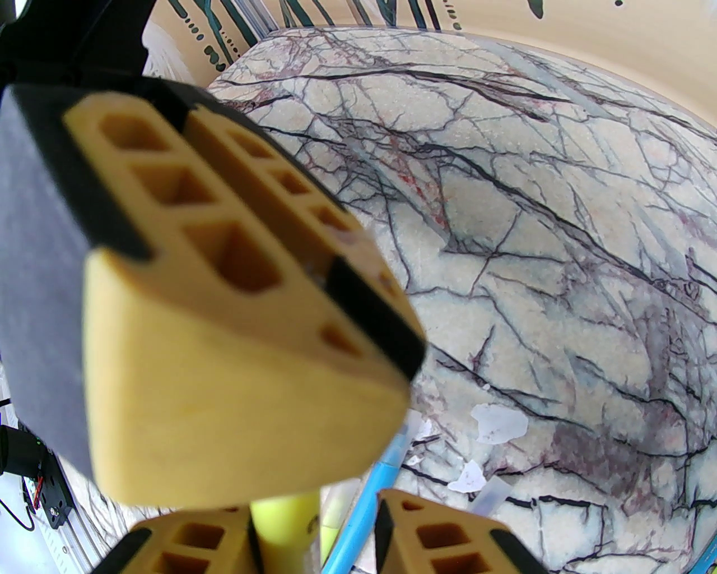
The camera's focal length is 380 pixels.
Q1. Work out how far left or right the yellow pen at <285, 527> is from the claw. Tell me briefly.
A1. Roughly 9 mm to the left.

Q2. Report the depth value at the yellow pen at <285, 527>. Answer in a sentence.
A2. It's roughly 62 mm from the lens.

